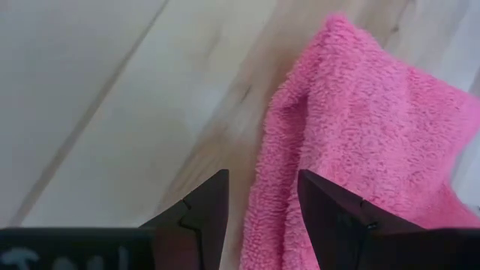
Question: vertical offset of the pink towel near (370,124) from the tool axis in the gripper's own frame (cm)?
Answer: In the wrist camera image, the vertical offset of the pink towel near (370,124) from the gripper's pointing line is 1.7 cm up.

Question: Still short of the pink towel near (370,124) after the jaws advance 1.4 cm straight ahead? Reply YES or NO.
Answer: YES

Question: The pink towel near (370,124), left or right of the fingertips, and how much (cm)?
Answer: Taken left-right from the claw, the pink towel near (370,124) is located 5.8 cm to the right.

